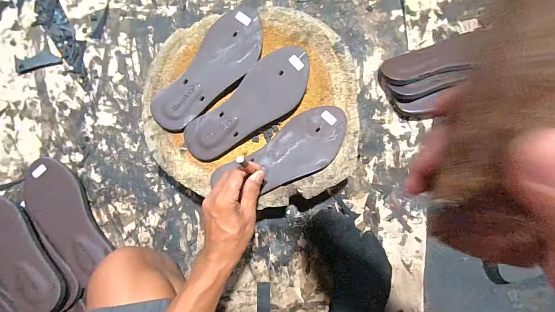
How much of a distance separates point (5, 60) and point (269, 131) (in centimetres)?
57.0

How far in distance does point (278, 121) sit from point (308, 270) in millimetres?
280

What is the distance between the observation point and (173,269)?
46.3 centimetres

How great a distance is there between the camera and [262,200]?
0.455 m

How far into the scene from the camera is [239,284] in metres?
0.514

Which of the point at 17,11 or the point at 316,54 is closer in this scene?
the point at 316,54

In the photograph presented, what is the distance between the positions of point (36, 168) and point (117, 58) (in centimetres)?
25.4

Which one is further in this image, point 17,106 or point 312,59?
point 17,106

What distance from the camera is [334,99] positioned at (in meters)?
0.486

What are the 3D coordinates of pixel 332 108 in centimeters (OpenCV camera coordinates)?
(9.3, -8.1, 47.2)

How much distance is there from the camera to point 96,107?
0.556 m

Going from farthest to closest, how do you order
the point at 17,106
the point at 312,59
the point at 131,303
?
1. the point at 17,106
2. the point at 312,59
3. the point at 131,303

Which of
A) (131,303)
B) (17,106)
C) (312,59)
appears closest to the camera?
(131,303)

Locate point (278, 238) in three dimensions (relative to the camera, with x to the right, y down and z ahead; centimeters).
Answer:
(0.2, 15.4, 52.0)

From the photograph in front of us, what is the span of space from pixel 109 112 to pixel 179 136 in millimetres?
197

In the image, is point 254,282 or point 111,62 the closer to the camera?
point 254,282

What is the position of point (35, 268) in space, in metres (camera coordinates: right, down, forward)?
(-0.401, 0.187, 0.464)

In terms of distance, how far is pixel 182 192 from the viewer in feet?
1.751

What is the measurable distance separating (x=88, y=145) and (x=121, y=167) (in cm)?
8.2

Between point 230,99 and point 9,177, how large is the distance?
47.2cm

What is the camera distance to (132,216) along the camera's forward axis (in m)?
0.530

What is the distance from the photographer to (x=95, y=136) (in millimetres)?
549

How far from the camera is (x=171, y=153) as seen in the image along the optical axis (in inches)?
18.29
